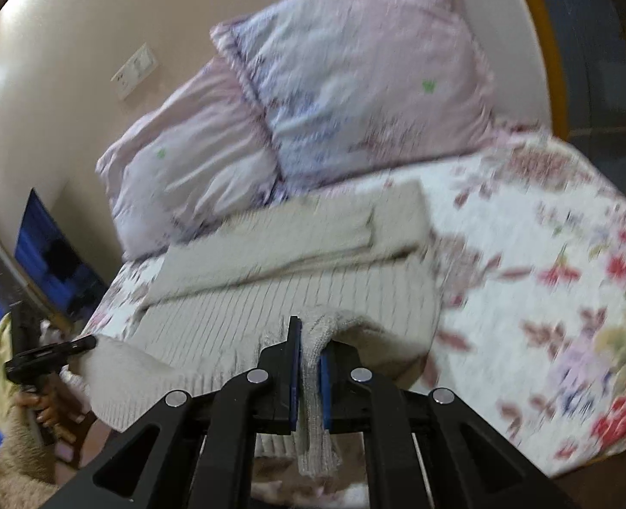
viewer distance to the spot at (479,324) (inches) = 7.3
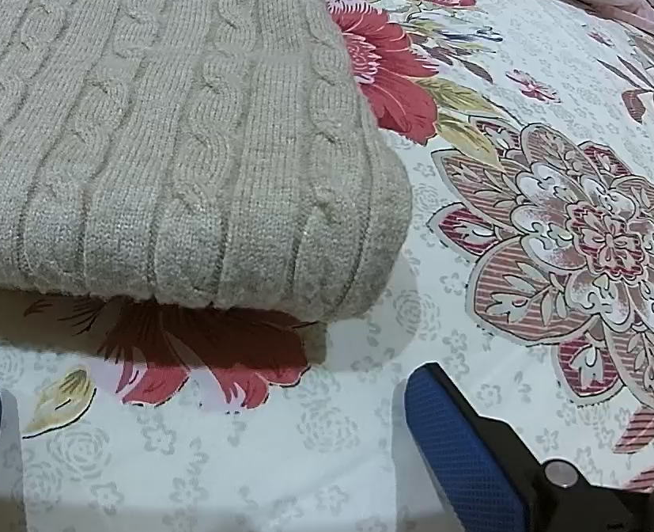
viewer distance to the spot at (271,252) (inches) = 3.6
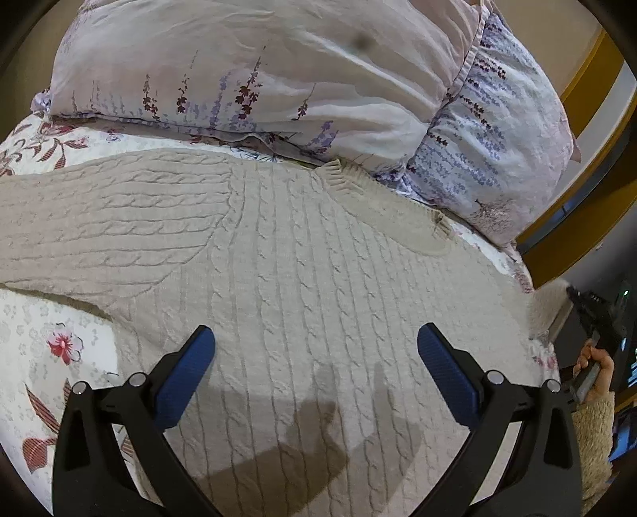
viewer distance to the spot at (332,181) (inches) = 10.0
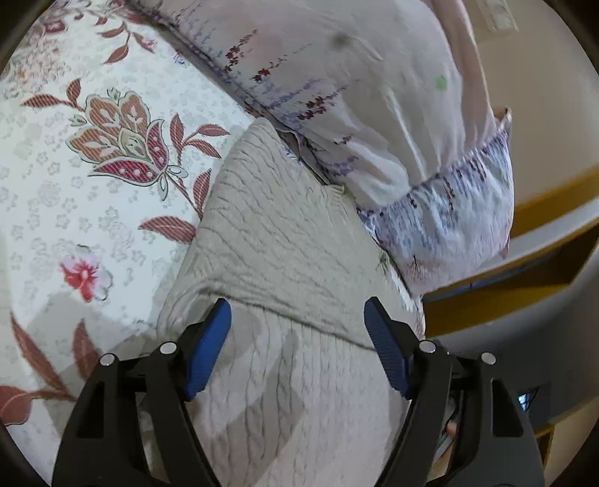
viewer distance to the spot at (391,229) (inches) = 16.4
